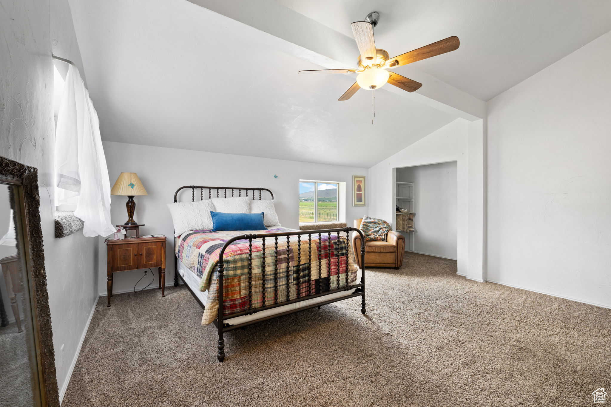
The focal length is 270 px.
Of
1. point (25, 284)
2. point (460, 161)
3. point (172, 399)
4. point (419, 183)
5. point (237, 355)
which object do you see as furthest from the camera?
point (419, 183)

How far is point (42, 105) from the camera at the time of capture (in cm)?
124

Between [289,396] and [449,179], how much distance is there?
4.88 meters

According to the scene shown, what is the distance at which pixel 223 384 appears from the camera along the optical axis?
1.69m

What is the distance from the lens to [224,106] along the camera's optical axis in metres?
3.08

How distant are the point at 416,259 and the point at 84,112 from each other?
5181 mm

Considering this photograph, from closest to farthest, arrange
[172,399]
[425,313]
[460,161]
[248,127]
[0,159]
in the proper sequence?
[0,159]
[172,399]
[425,313]
[248,127]
[460,161]

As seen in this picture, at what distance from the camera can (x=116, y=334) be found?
2303 mm

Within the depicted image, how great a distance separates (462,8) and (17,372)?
10.7 ft

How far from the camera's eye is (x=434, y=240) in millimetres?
5457

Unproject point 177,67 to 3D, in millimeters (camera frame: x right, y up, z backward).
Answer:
(-1136, 1206, -2404)

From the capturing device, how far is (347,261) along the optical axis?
268 centimetres

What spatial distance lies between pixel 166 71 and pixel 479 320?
3.67m

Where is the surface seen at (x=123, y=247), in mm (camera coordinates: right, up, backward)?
(-2015, -488, -3000)

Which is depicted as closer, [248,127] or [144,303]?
[144,303]

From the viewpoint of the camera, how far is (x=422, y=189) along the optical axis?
5715 millimetres

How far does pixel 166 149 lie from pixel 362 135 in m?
2.90

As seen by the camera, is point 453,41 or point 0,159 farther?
point 453,41

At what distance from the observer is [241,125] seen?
3.49 meters

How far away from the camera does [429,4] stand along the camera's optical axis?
6.95ft

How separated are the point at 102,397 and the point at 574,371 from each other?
9.76 ft

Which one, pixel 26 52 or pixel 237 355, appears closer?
pixel 26 52

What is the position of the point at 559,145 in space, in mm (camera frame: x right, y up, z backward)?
(2967, 682, -3164)
